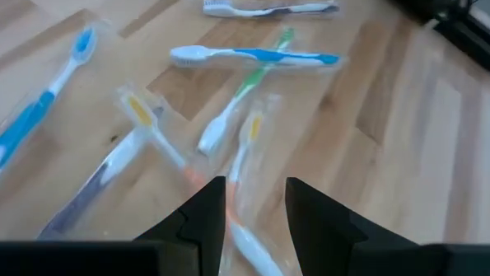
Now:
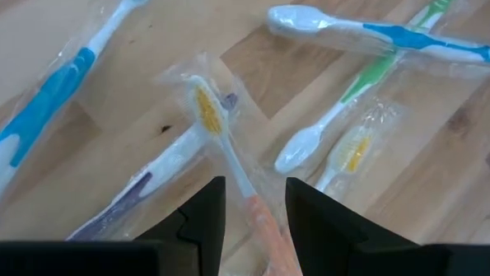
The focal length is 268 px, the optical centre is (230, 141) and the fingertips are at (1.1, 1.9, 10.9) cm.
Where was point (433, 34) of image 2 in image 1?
[286, 52]
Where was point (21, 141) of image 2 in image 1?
[6, 149]
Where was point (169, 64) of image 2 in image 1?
[109, 92]
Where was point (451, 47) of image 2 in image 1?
[299, 57]
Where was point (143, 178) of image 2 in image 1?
[101, 169]
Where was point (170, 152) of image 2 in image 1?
[120, 148]
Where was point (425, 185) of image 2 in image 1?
[317, 147]
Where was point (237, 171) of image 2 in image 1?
[171, 153]
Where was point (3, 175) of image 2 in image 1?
out of view
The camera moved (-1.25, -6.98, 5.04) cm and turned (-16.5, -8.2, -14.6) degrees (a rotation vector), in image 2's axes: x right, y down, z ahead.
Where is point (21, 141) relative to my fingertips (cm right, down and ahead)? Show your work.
Match in image 1: (6, 149)
Lens distortion: small
Corrected for the turn = (6, 149) rotated by (16.5, 8.2, 14.6) degrees = (68, 23)
Disparity in y = 23 − 141 = -118 px
Pixels from centre = 23 − 141 = -118 px
Depth = (focal length × move down − pixels from centre × move ahead) ÷ disparity = (268 × (-6.98) − (-118) × 5.04) ÷ (-118) = (-1870.64 − (-594.72)) ÷ (-118) = -1275.92 ÷ (-118) = 10.8 cm
Right of the camera = (x − centre x) × depth ÷ focal length = (21 − 230) × 10.8 ÷ 268 = -8.4 cm
Down from the camera = (y − centre y) × depth ÷ focal length = (141 − 141) × 10.8 ÷ 268 = 0.0 cm
Offset = (right, down, depth) − fingertips = (-8.4, 0.0, 10.8) − (1.1, 1.9, 10.9) = (-9.5, -1.9, -0.1) cm
Between the fingers? no
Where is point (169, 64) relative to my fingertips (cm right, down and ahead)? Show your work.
Match in image 1: (109, 92)
Lens distortion: small
Corrected for the turn = (109, 92) rotated by (16.5, 8.2, 14.6) degrees = (169, -16)
Disparity in y = -16 − 64 = -80 px
Pixels from centre = -16 − 141 = -157 px
Depth = (focal length × move down − pixels from centre × move ahead) ÷ disparity = (268 × (-6.98) − (-157) × 5.04) ÷ (-80) = (-1870.64 − (-791.28)) ÷ (-80) = -1079.36 ÷ (-80) = 13.5 cm
Right of the camera = (x − centre x) × depth ÷ focal length = (169 − 230) × 13.5 ÷ 268 = -3.1 cm
Down from the camera = (y − centre y) × depth ÷ focal length = (64 − 141) × 13.5 ÷ 268 = -3.9 cm
Offset = (right, down, depth) − fingertips = (-3.1, -3.9, 13.5) − (1.1, 1.9, 10.9) = (-4.2, -5.8, 2.6) cm
Between the fingers? no
